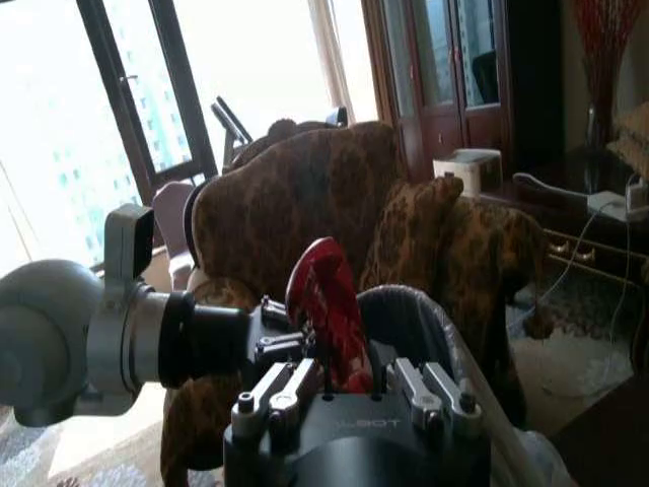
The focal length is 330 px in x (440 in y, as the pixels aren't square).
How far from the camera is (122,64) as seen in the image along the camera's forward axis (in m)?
2.733

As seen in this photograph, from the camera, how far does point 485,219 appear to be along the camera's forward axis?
1.112 meters

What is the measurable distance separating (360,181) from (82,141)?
8.267 ft

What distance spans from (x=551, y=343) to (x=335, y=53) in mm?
2634

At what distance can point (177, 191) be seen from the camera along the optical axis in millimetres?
2806

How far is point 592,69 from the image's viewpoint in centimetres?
175.3

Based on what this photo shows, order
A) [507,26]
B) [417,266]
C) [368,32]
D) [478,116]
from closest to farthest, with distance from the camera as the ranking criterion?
[417,266] < [507,26] < [478,116] < [368,32]

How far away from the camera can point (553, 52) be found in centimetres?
207.9

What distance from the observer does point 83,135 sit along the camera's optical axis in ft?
8.877

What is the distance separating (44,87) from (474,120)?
3.290 metres

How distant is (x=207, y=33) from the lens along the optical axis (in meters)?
2.953

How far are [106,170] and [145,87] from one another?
629mm

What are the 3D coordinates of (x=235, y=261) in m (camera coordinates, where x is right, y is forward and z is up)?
(-0.399, 1.408, -0.045)

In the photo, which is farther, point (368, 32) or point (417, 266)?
point (368, 32)

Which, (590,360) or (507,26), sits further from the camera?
(507,26)

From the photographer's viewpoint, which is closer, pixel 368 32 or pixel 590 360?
pixel 590 360

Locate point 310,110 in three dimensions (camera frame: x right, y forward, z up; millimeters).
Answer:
(-185, 3307, 1030)

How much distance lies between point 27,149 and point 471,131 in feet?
11.277

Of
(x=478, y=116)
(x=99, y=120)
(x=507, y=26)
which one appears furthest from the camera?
(x=99, y=120)

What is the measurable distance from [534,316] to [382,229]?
60.3cm

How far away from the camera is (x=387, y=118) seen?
11.248 feet

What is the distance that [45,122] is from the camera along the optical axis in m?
2.598

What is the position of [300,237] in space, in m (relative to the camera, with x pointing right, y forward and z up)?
(-0.127, 1.470, 0.031)
